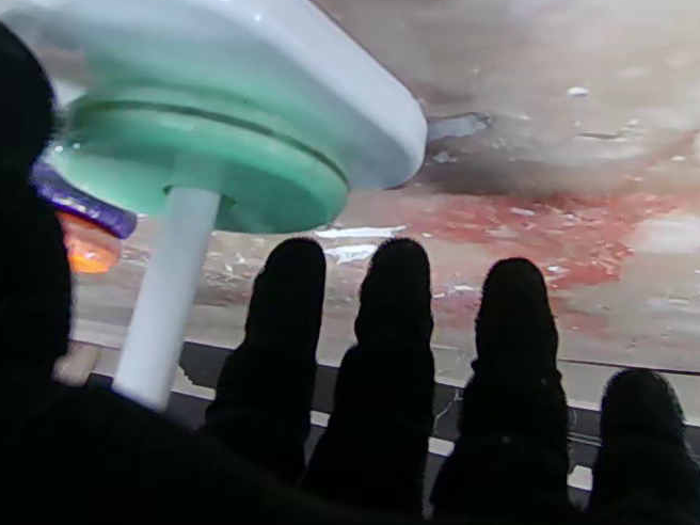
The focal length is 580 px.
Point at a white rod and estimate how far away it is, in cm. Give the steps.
Position in the image: (163, 296)
Edges: (140, 289), (191, 303)
Size in pixels = √((191 − 140)² + (303 − 289)²) = 53 px
Real size ≈ 1.0 cm
Depth = focal length × real size ÷ size in pixels = 580 × 1.0 ÷ 53 = 10.9 cm
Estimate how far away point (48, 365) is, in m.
0.07
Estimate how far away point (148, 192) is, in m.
0.12
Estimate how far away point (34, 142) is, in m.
0.08
